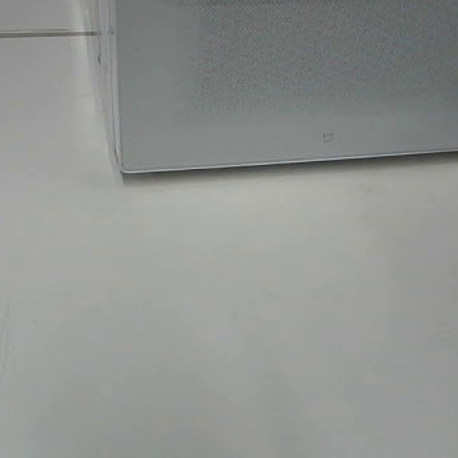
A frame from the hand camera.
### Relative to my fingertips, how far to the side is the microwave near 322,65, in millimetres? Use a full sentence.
The left/right displacement of the microwave near 322,65 relative to the tool tip is 88 millimetres right.

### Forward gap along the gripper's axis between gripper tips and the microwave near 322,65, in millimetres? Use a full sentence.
Measured along the approach axis, the fingertips are short of the microwave near 322,65 by 409 millimetres.

